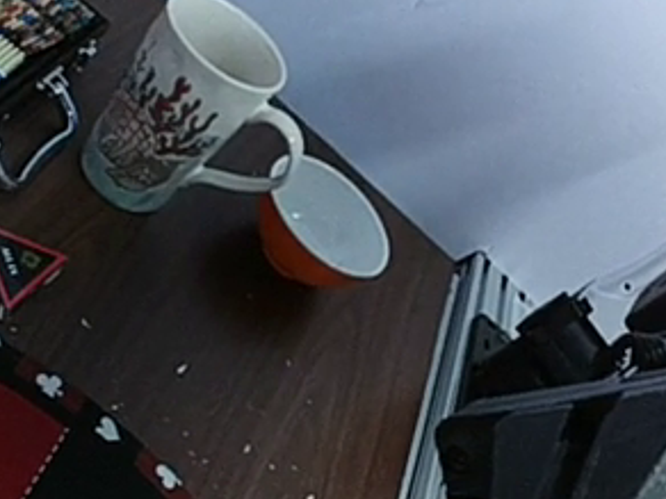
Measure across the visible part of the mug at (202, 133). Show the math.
Physical size ~ 13.6 cm
Edge pixels: (165, 201), (261, 27)
Apparent size = sqrt((261 - 165)**2 + (201 - 27)**2) = 199 px
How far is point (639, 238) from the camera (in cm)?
82.5
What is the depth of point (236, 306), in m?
0.53
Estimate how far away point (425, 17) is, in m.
0.75
